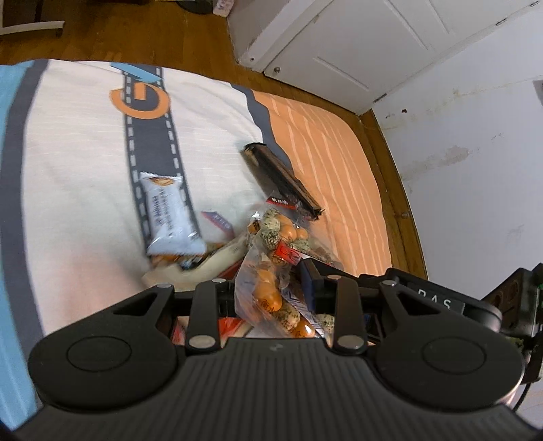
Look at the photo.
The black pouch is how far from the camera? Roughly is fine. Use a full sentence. The picture puts the black pouch at a depth of 31 cm.
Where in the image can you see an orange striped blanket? (339, 176)
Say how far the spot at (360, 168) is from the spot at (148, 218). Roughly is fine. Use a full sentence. distance from the spot at (360, 168) to the spot at (148, 218) is roughly 40 cm
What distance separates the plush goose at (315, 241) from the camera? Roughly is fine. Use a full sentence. I can't answer that: there isn't a plush goose in the photo.
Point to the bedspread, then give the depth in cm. (75, 163), 19 cm
